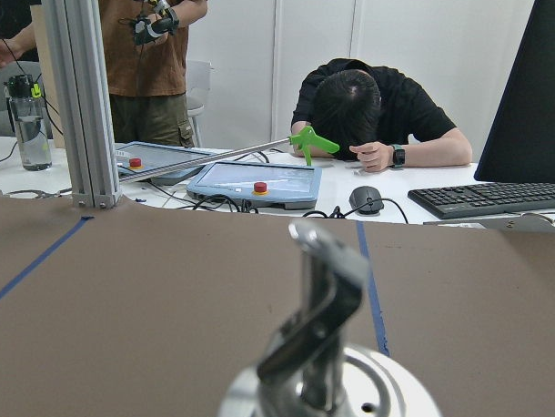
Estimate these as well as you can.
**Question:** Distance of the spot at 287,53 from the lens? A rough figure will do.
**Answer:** 240 cm

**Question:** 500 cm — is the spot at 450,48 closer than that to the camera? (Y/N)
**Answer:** Y

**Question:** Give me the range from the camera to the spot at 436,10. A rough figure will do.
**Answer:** 227 cm

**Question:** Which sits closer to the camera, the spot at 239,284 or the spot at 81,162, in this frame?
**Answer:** the spot at 239,284

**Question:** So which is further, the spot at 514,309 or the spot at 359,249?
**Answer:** the spot at 359,249

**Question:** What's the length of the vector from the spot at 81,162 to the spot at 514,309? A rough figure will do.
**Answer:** 59 cm

